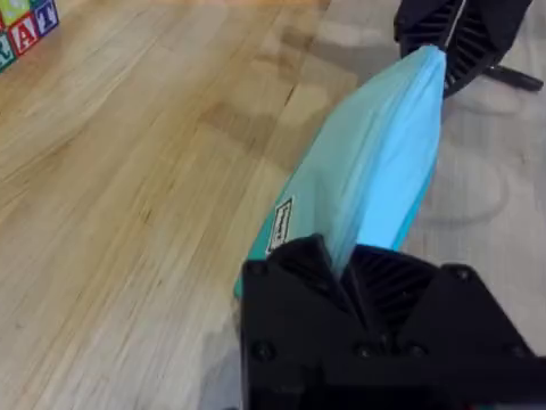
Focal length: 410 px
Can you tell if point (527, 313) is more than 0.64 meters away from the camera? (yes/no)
no

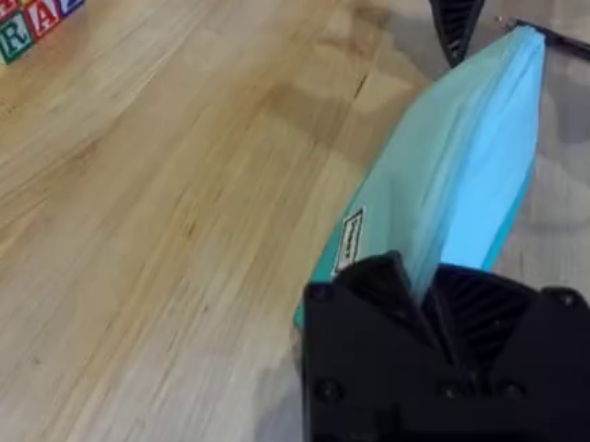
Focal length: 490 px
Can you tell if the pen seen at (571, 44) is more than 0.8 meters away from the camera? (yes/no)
no

